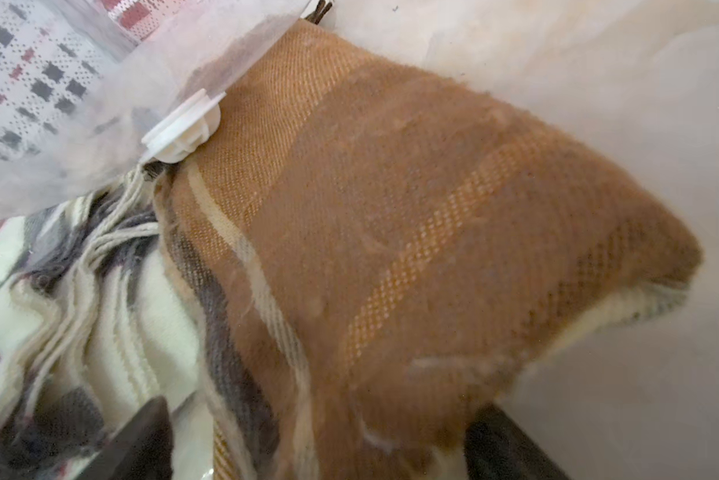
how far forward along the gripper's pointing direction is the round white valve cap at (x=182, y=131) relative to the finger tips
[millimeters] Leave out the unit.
119

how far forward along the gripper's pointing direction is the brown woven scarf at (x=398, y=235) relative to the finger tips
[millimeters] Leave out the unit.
29

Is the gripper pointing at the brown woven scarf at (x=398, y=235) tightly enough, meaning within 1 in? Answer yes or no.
no

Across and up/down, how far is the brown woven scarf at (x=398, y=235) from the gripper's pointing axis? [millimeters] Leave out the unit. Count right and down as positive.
(23, -35)

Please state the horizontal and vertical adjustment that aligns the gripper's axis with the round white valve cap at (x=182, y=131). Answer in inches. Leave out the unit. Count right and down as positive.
(-2.5, -1.4)

